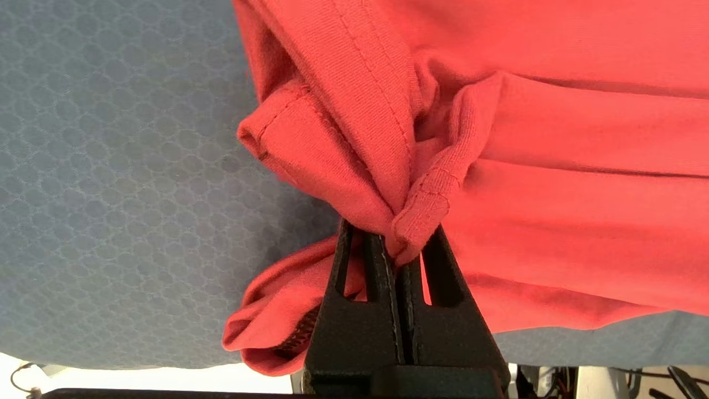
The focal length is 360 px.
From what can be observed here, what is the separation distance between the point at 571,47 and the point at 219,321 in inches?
6.96

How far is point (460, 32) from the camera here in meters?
0.118

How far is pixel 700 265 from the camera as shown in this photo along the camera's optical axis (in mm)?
143

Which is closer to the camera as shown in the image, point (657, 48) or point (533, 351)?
point (657, 48)

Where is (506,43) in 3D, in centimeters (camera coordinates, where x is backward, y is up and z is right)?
(-11.9, 5.3, 5.1)

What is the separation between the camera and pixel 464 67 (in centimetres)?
11.8

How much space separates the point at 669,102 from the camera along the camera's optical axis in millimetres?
123

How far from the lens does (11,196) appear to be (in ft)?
0.436

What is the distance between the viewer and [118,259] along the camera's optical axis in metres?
0.144

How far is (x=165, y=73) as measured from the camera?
0.396 feet

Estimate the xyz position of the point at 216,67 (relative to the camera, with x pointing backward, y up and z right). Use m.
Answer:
(-0.122, 0.047, -0.047)

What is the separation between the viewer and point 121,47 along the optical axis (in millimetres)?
117

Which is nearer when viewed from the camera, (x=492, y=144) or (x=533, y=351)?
(x=492, y=144)

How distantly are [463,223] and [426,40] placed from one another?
6.6cm

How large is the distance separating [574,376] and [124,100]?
699mm

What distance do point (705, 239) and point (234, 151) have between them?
0.186 m

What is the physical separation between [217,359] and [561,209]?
0.172 m

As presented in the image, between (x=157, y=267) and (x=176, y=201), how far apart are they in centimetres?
3.2

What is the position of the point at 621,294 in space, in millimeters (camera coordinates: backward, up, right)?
(-149, -38, 112)

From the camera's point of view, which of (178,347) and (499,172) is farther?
(178,347)

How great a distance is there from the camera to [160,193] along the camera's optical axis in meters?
0.135
